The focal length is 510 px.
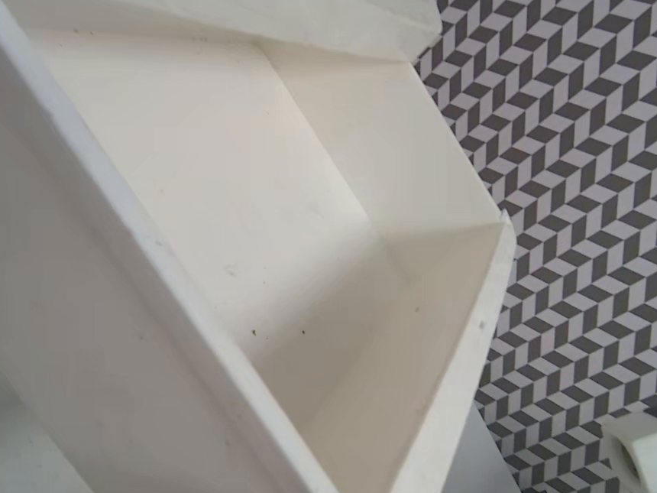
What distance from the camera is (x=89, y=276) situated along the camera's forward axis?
9.5cm

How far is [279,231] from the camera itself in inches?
10.11

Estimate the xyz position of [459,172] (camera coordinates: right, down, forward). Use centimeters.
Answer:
(7.5, -3.7, 30.4)

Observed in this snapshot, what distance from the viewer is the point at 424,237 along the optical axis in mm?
321

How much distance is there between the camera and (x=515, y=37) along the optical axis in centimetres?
70.7

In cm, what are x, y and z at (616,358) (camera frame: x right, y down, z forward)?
(36.6, 13.8, 65.3)

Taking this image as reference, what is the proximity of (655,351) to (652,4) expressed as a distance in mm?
374

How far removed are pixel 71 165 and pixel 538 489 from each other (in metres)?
0.779

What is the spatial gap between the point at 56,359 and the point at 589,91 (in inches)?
27.56

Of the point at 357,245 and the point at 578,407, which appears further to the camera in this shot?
the point at 578,407

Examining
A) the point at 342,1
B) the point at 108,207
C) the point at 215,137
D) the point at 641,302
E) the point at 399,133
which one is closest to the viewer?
the point at 108,207

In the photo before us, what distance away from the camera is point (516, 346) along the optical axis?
71.4 cm

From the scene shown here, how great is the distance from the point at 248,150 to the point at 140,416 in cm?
17.8

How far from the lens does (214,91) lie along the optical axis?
0.847 feet

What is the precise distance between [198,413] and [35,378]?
0.043m

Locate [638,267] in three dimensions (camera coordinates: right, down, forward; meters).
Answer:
(0.378, 0.029, 0.640)

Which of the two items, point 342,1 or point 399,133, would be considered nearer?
point 342,1

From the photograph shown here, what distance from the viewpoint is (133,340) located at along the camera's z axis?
9.7cm

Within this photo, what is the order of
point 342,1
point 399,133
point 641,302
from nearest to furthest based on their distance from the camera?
1. point 342,1
2. point 399,133
3. point 641,302

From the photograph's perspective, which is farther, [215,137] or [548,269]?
[548,269]

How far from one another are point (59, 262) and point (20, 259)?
1.0 centimetres

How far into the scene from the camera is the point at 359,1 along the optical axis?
7.17 inches

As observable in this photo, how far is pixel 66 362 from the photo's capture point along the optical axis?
0.345 ft
